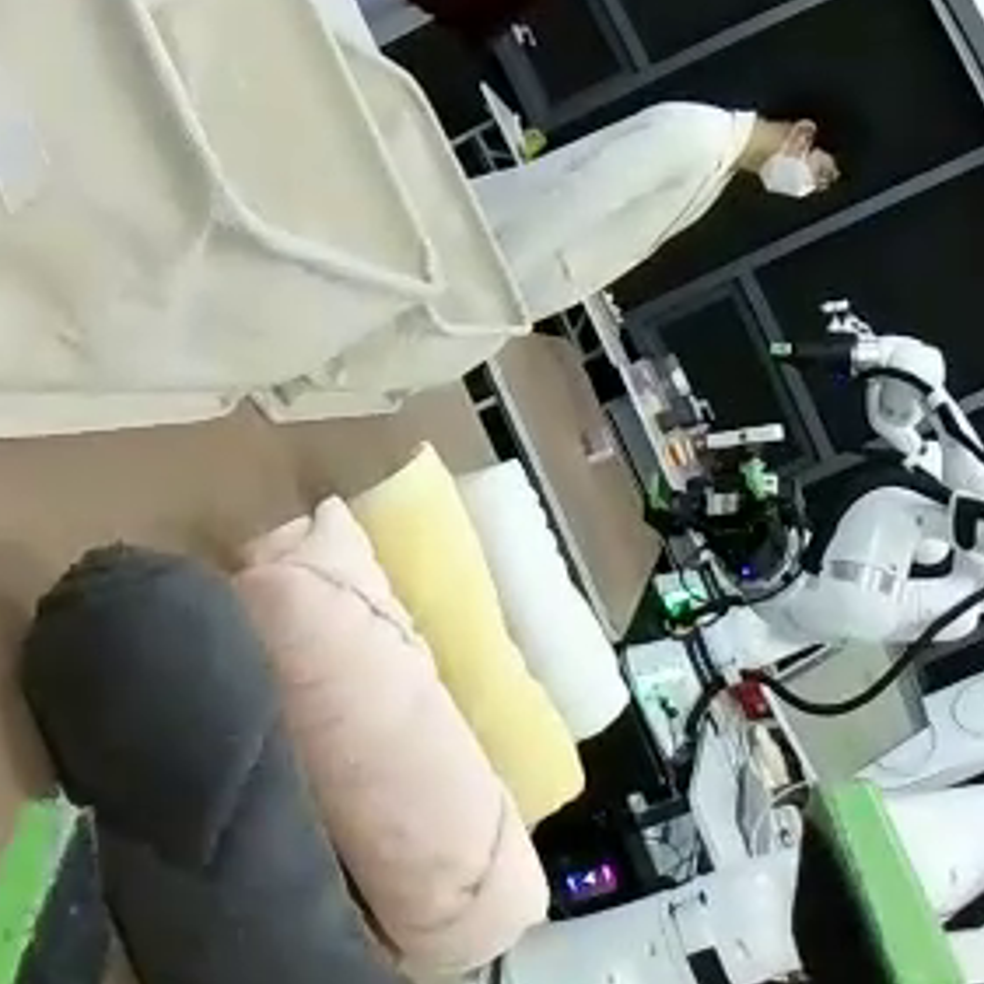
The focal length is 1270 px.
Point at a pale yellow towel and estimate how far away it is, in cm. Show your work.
Pixel: (414, 520)
Opposite edges: (394, 478), (562, 801)
Size in the image = sqrt((562 - 394)**2 + (801 - 478)**2) = 364 px
Physical size ~ 20.3 cm
Depth = focal length * physical size / size in the image = 1270 * 20.3 / 364 = 70.8 cm
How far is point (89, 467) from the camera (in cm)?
49.9
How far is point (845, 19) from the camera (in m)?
3.928
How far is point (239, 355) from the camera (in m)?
0.517
